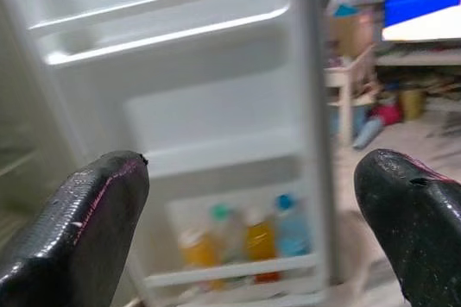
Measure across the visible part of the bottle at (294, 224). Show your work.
True size: about 5.1 cm
Endpoints: (277, 226), (306, 224)
Apparent size = sqrt((306 - 277)^2 + (226 - 224)^2) = 29 px
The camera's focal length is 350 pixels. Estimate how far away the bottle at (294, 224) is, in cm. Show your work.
Distance = focal length * true size / apparent size = 350 * 5.1 / 29 = 61.6 cm
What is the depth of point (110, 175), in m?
0.076
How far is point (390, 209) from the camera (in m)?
0.084
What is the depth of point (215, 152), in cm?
57.7
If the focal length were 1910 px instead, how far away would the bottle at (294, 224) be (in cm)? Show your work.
Distance = focal length * true size / apparent size = 1910 * 5.1 / 29 = 335.9 cm
